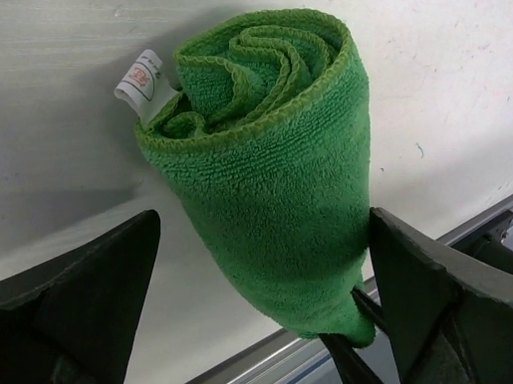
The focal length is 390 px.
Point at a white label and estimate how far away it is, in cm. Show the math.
Pixel: (144, 89)
Opposite edges: (128, 70), (165, 104)
Apparent size = √((165 - 128)² + (104 - 70)²) = 50 px
Real size ≈ 1.6 cm
Distance from the camera = focal length · real size / apparent size = 390 · 1.6 / 50 = 12.5 cm
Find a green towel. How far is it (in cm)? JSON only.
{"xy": [260, 148], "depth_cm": 9.5}
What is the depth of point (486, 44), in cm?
28.7
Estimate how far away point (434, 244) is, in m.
0.105
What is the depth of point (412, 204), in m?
0.338
